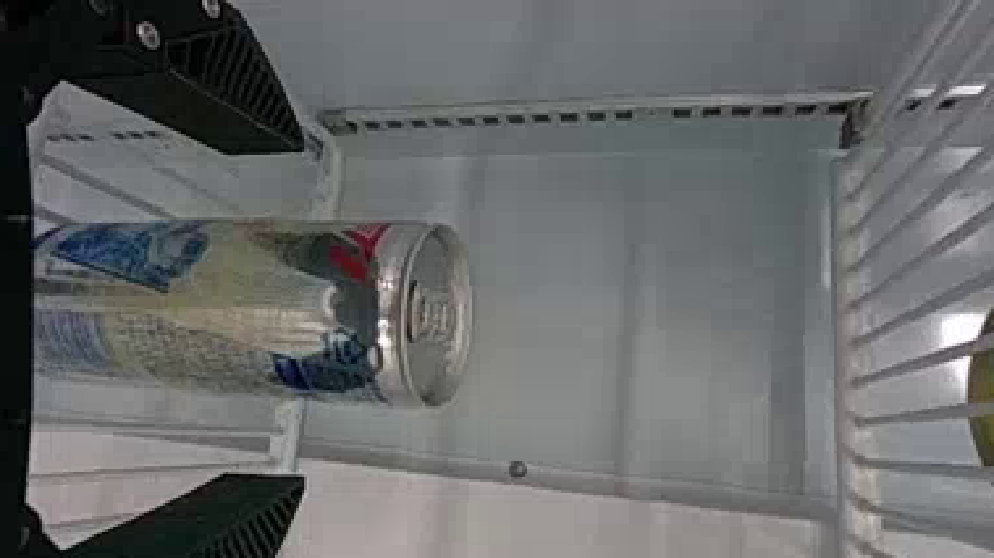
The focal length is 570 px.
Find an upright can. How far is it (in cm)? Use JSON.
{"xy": [260, 307], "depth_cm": 14.6}
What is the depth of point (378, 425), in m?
0.33
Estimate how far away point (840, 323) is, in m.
0.25
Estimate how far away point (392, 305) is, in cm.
13.9
